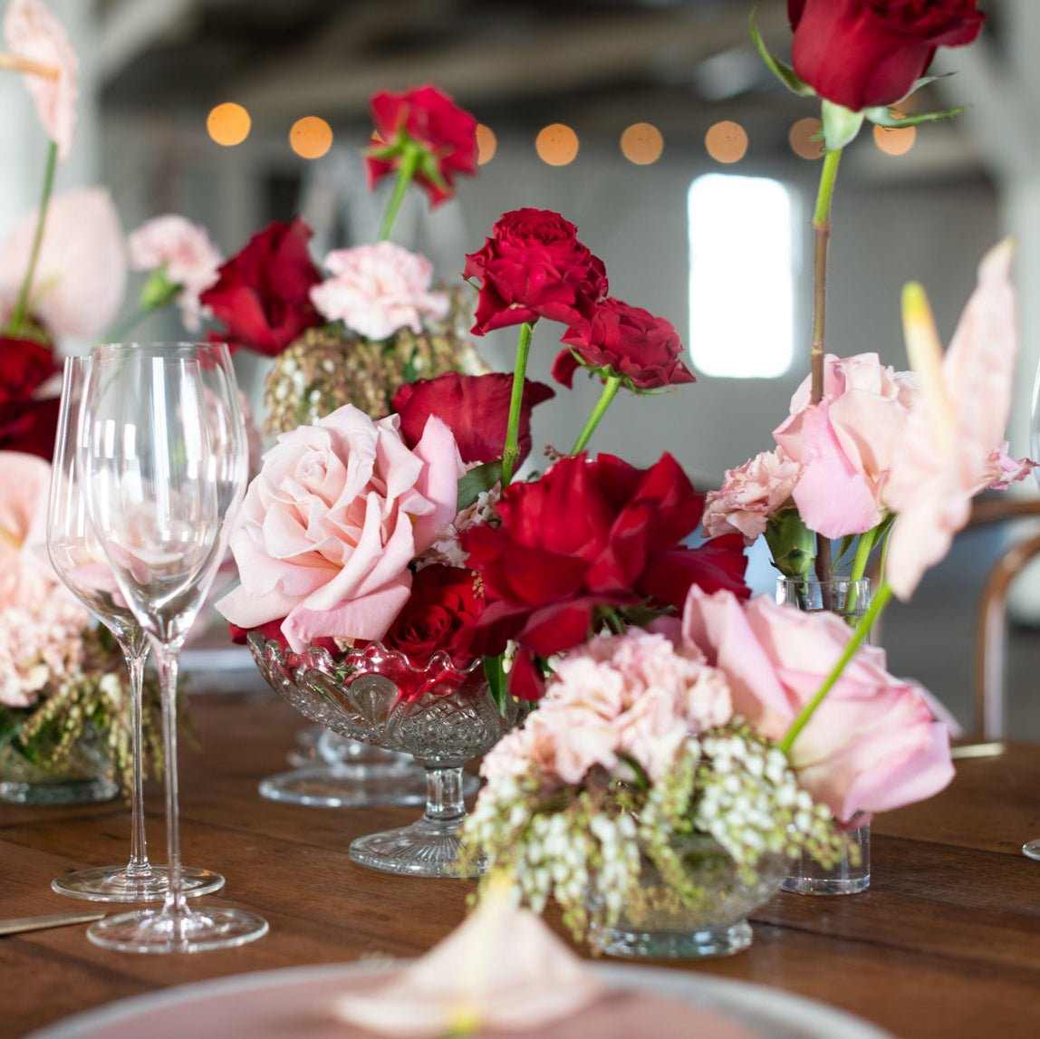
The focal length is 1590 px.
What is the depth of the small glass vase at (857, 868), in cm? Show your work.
Edge pixels: (823, 580), (823, 895)
Physical span ≈ 17.1 cm
Span in pixels = 895 - 580 = 315 px
Depth = focal length × physical span / span in pixels = 1590 × 17.1 / 315 = 86.3 cm
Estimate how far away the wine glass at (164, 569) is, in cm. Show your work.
Edge pixels: (153, 346), (180, 952)
Physical span ≈ 28.9 cm
Span in pixels = √((180 - 153)² + (952 - 346)²) = 607 px
Depth = focal length × physical span / span in pixels = 1590 × 28.9 / 607 = 75.7 cm
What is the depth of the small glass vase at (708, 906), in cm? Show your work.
Edge pixels: (592, 940), (790, 866)
Physical span ≈ 9.4 cm
Span in pixels = √((790 - 592)² + (940 - 866)²) = 211 px
Depth = focal length × physical span / span in pixels = 1590 × 9.4 / 211 = 70.8 cm
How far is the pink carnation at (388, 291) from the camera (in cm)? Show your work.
Edge pixels: (310, 298), (448, 298)
Physical span ≈ 10.5 cm
Span in pixels = 448 - 310 = 138 px
Depth = focal length × physical span / span in pixels = 1590 × 10.5 / 138 = 121.0 cm
